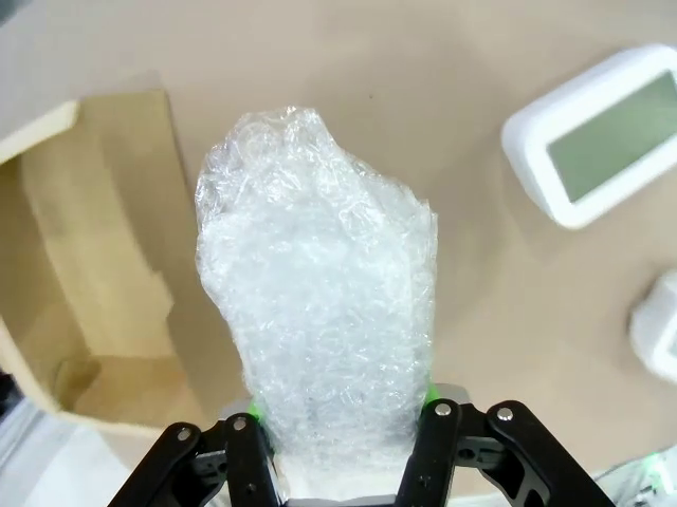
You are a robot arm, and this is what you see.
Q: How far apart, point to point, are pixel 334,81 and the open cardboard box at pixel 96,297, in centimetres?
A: ~28.3 cm
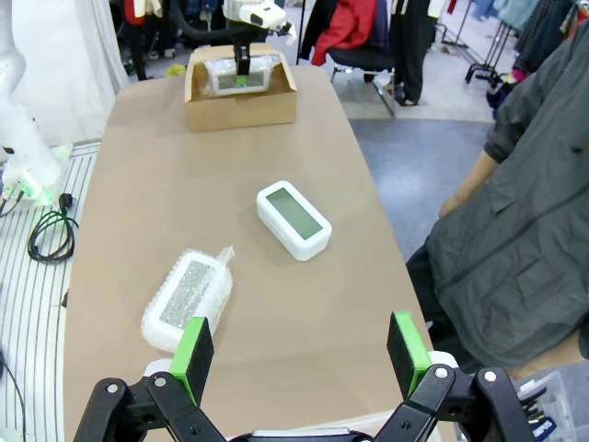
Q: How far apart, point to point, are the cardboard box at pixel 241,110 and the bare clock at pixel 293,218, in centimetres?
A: ~30.0 cm
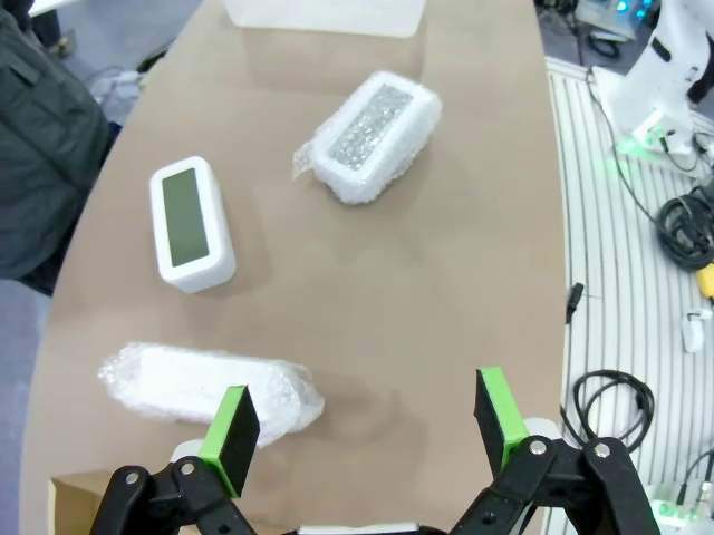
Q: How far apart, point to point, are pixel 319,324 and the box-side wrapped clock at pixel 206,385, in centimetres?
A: ~13.2 cm
